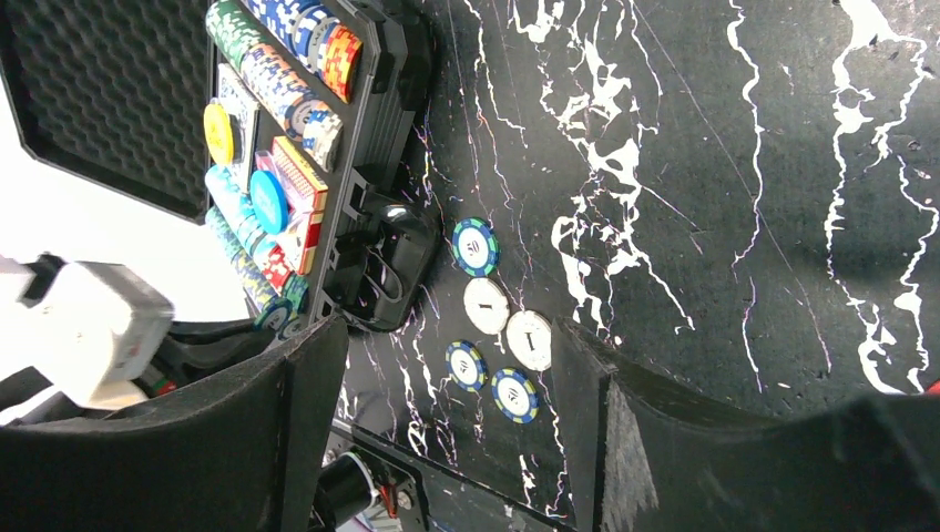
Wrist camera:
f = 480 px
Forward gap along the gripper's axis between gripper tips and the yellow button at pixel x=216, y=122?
0.270 m.

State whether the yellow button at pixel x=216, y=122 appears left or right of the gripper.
Left.

